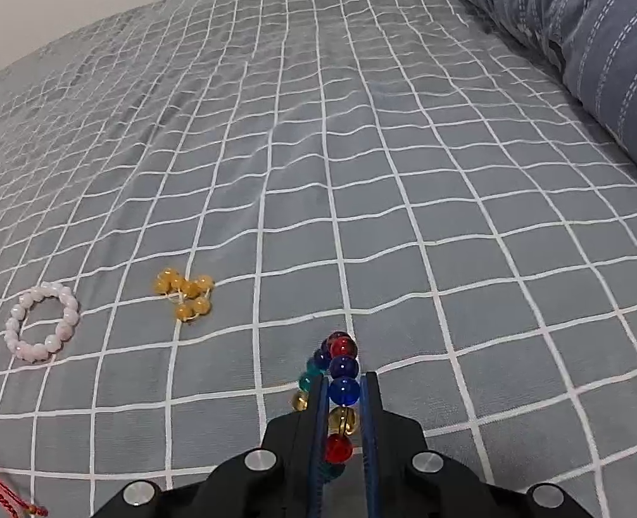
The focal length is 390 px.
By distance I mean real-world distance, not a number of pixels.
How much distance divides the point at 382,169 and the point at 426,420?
0.189 m

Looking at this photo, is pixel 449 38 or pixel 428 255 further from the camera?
pixel 449 38

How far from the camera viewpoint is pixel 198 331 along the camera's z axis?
20.9 cm

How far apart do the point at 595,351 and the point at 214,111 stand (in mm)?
414

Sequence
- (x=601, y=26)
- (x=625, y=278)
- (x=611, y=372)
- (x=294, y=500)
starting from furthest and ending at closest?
(x=601, y=26)
(x=625, y=278)
(x=611, y=372)
(x=294, y=500)

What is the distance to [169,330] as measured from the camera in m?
0.212

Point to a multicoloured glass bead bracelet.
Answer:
(342, 379)

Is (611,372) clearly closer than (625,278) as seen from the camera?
Yes

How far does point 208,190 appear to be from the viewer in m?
0.303

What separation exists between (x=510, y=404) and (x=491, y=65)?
428 millimetres

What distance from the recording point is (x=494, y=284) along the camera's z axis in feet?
0.645

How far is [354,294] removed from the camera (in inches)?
8.27

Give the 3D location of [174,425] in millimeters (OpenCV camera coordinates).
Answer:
(-73, 81, 172)

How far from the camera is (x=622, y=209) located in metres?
0.218

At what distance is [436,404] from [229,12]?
2.439ft

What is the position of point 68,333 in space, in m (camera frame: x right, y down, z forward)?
(-0.168, 0.045, 0.218)

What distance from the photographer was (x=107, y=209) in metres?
0.310

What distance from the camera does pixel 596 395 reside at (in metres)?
0.139
